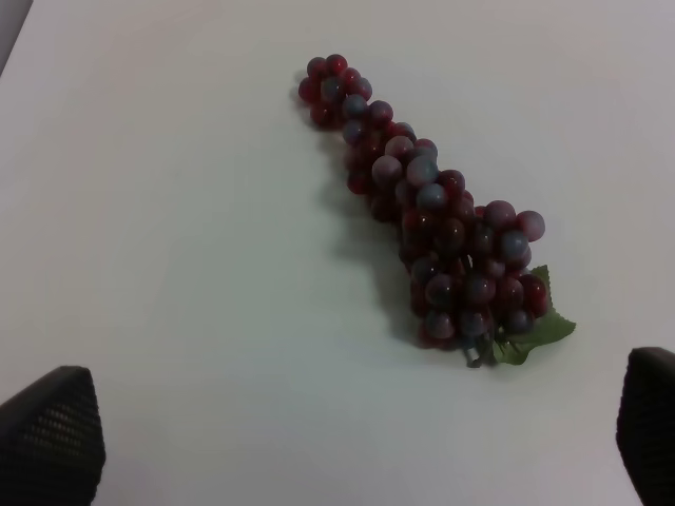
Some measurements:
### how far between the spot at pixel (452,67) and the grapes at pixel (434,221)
Roughly 20.6 cm

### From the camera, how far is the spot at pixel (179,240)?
Roughly 42.8 cm

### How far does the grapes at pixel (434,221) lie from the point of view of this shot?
Roughly 37.2 cm

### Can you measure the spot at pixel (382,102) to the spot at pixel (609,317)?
Roughly 21.4 cm

